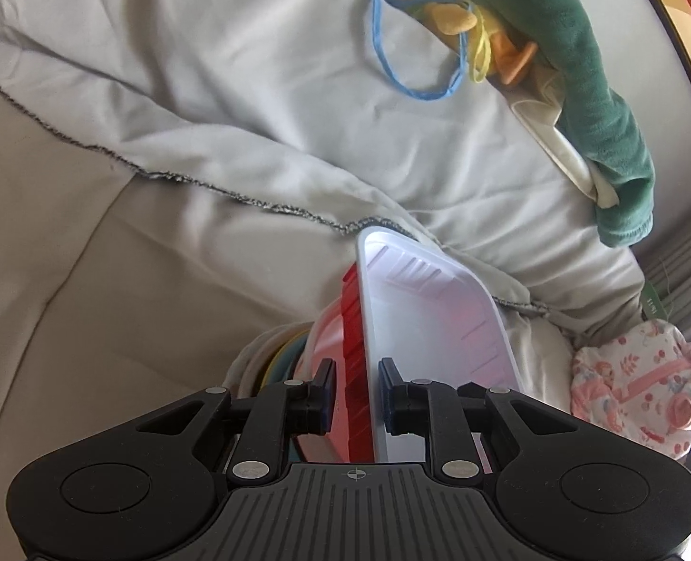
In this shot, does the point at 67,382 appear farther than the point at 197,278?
No

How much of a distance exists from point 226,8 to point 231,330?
0.378m

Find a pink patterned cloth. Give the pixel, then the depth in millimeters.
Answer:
(639, 390), 578 millimeters

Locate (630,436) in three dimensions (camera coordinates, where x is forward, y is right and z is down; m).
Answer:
(0.505, 0.594, 0.329)

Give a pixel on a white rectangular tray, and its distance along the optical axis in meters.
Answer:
(430, 314), 0.226 meters

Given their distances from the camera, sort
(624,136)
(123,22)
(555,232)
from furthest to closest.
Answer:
(555,232)
(624,136)
(123,22)

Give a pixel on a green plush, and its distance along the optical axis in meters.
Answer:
[597,108], 0.381 meters

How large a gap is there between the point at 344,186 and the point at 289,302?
234mm

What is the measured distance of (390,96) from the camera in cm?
43.8

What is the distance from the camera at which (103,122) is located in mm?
339

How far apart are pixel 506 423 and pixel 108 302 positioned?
0.987 feet

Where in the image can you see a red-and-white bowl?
(318, 347)

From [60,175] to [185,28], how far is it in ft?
0.754

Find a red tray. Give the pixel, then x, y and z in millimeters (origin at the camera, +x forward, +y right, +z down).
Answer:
(354,347), at (145, 3, 28)

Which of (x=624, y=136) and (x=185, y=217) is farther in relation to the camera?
(x=624, y=136)

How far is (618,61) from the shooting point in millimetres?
526

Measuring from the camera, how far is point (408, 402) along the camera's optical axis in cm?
10.0

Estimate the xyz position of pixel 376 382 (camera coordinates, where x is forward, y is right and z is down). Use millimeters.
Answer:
(127, 11, 38)

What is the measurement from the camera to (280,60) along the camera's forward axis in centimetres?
39.2

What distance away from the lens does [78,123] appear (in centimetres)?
31.0

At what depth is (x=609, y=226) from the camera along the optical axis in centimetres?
53.5

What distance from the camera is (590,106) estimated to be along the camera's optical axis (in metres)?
0.385
